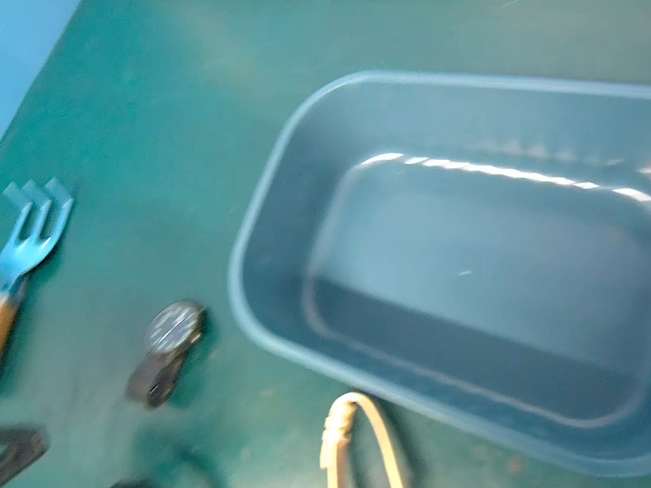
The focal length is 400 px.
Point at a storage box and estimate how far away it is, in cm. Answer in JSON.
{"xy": [250, 282], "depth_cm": 23.9}
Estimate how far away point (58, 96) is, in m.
0.471
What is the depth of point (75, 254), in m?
0.382
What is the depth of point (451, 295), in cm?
25.4
